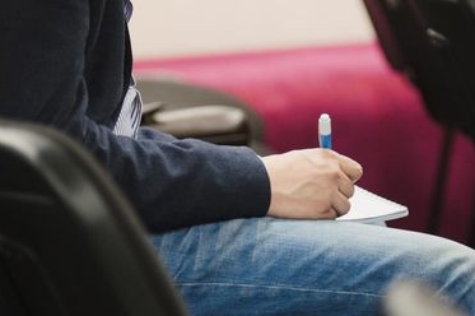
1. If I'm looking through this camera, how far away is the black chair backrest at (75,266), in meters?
~1.907 meters
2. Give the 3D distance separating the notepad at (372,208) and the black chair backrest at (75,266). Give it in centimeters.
~74.4 centimeters
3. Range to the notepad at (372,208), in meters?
~2.581 meters
